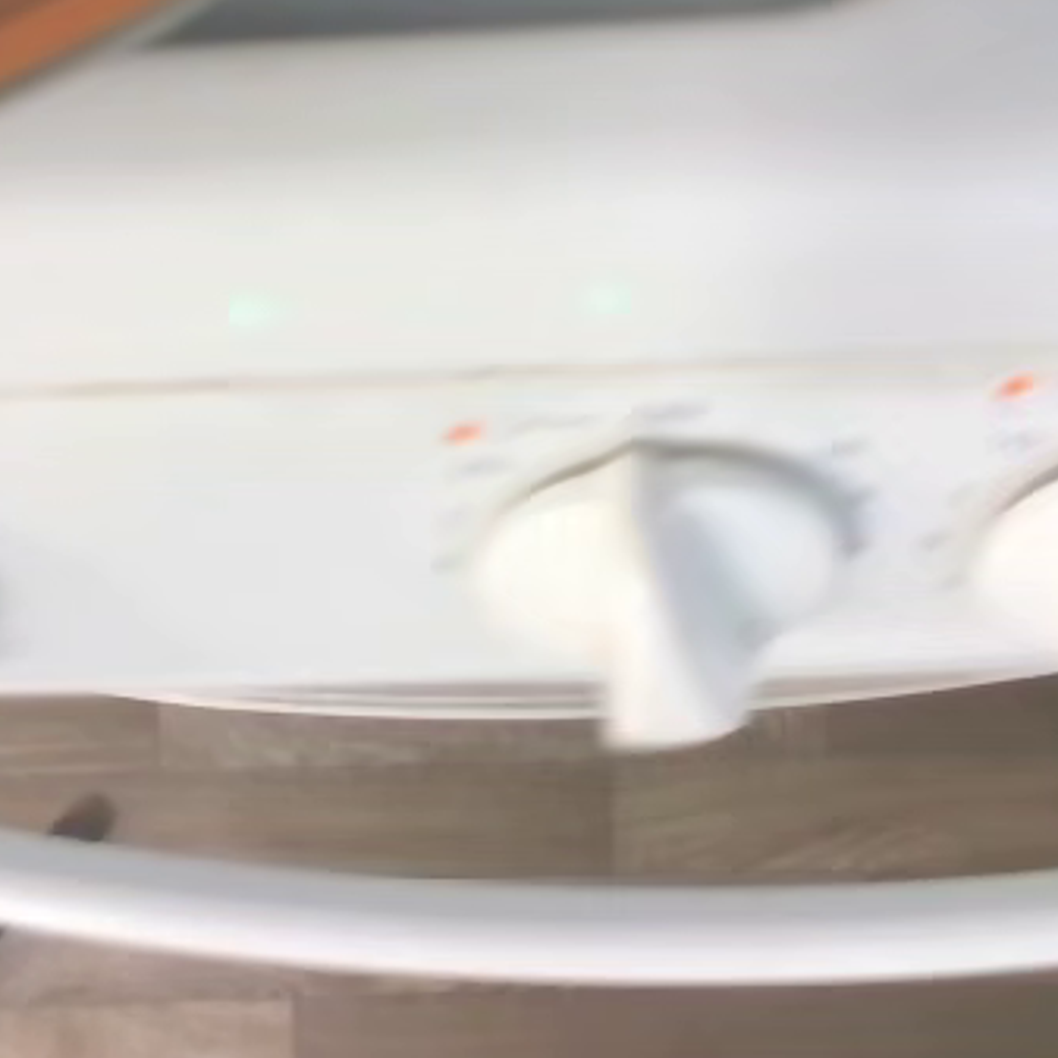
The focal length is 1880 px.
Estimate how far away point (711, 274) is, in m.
0.217
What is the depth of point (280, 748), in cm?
113.5
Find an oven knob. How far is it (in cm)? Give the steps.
Pixel: (657, 560)
Endpoints: (576, 662), (788, 461)
Span in the image = √((788 - 576)² + (662 - 461)²) = 292 px
True span ≈ 4.0 cm
Distance = focal length × true span / span in the image = 1880 × 4.0 / 292 = 25.8 cm
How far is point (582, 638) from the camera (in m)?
0.257
